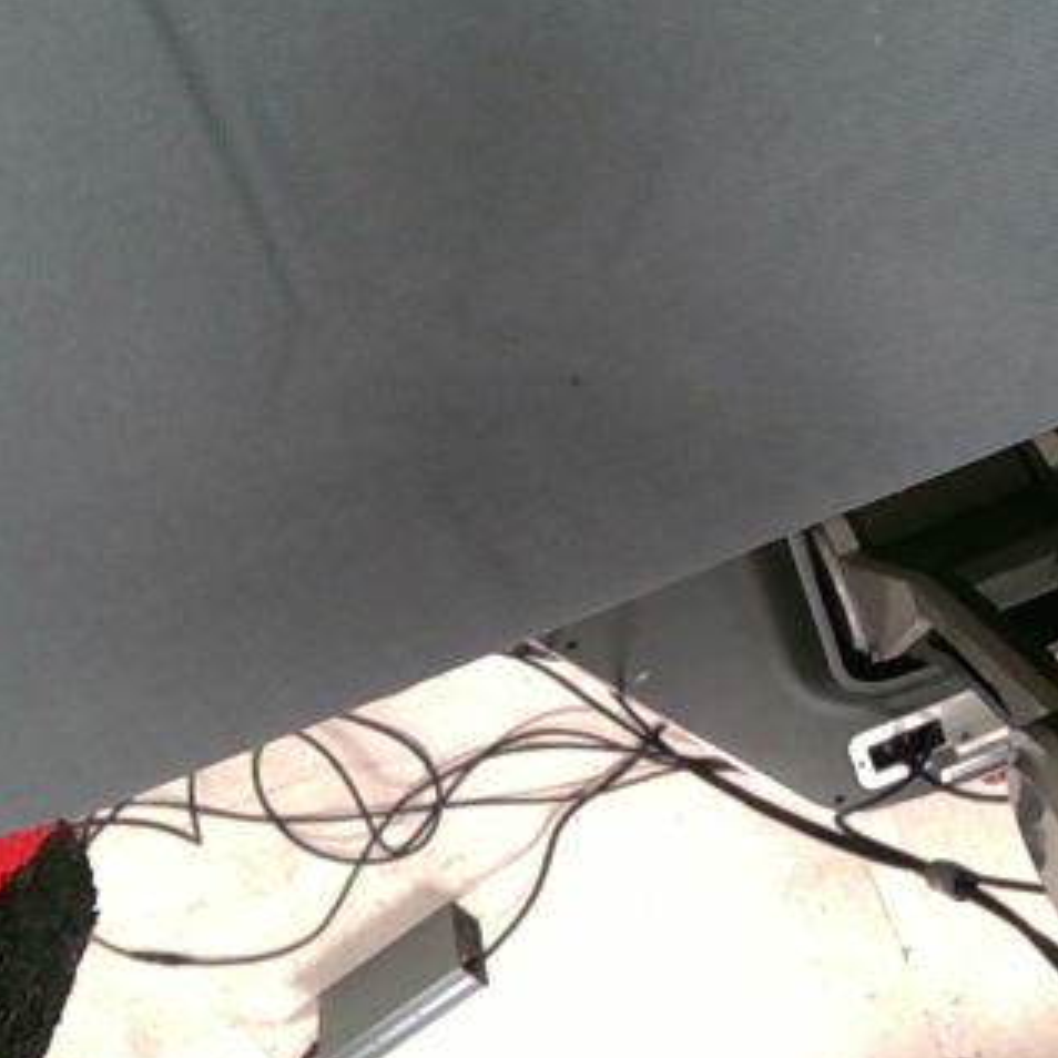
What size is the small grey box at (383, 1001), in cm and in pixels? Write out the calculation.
True size ≈ 23.6 cm
Endpoints: (319, 1047), (481, 931)
Size in the image = √((481 - 319)² + (1047 - 931)²) = 199 px
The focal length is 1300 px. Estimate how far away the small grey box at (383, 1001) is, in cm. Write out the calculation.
Depth = focal length · true size / size in the image = 1300 · 23.6 / 199 = 154.2 cm
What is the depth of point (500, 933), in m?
1.496
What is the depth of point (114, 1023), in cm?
148.1
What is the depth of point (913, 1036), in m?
1.706
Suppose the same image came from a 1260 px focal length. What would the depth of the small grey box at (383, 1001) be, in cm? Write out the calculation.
Depth = focal length · true size / size in the image = 1260 · 23.6 / 199 = 149.4 cm
